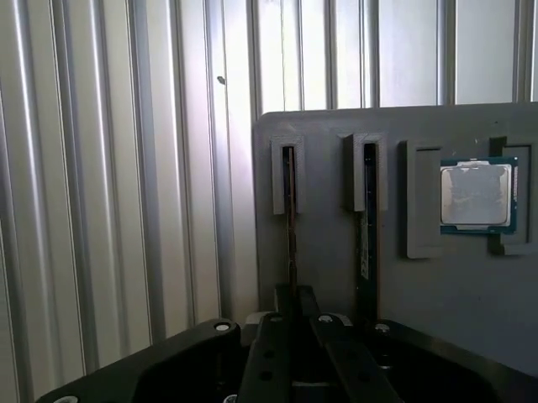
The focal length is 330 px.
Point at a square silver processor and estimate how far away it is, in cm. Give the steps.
Pixel: (475, 186)
Edges: (441, 195), (510, 195)
Apparent size = 510 - 441 = 69 px
Actual size ≈ 3.2 cm
Depth = focal length × actual size / apparent size = 330 × 3.2 / 69 = 15.3 cm
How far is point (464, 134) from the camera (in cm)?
16.4
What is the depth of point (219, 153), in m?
0.175
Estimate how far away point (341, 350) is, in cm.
9.3
